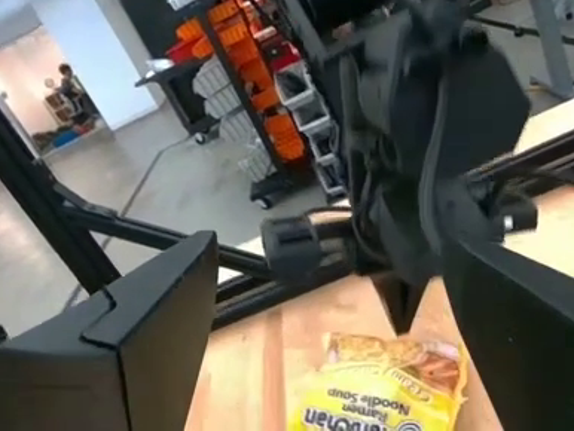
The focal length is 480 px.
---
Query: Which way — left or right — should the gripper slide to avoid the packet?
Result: left
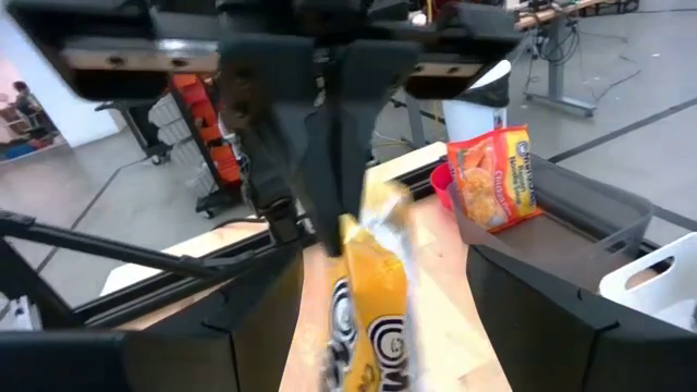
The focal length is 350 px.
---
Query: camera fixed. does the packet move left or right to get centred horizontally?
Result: left
